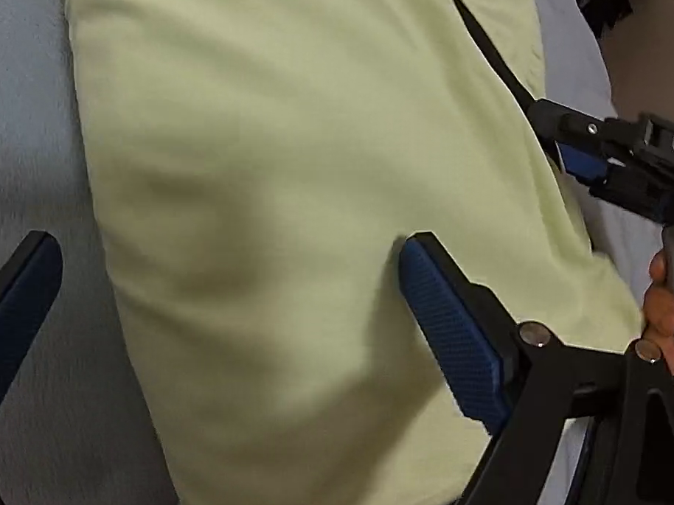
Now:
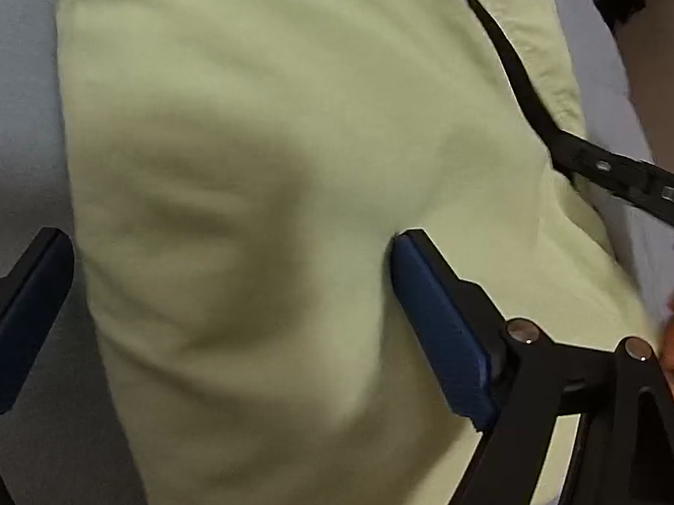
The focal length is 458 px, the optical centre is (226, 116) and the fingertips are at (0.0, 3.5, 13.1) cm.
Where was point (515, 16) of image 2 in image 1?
out of view
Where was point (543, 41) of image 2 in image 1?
[512, 23]
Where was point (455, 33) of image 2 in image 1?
[425, 12]
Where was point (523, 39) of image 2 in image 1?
[493, 21]
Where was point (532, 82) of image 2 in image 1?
[506, 63]
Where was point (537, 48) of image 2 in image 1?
[507, 30]
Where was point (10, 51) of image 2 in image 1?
[29, 48]
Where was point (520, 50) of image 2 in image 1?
[491, 33]
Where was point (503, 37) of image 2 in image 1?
[474, 19]
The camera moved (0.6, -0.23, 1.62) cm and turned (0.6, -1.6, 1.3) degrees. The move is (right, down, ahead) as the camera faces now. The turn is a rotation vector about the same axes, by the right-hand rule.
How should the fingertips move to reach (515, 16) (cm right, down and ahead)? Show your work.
In image 1: out of view, so can't triangulate
Depth ~ 20.2 cm
Right of the camera ~ 15.2 cm
Down from the camera ~ -5.3 cm
Offset = (right, down, depth) - fingertips = (15.2, -5.3, 20.2) - (0.0, 3.5, 13.1) = (15.2, -8.8, 7.1) cm
Between the fingers? no
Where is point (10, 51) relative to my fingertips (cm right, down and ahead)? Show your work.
In image 1: (29, 48)
Lens distortion: too large to triangulate
Depth ~ 12.1 cm
Right of the camera ~ -6.2 cm
Down from the camera ~ -1.9 cm
Offset = (right, down, depth) - fingertips = (-6.2, -1.9, 12.1) - (0.0, 3.5, 13.1) = (-6.2, -5.4, -1.0) cm
Between the fingers? no
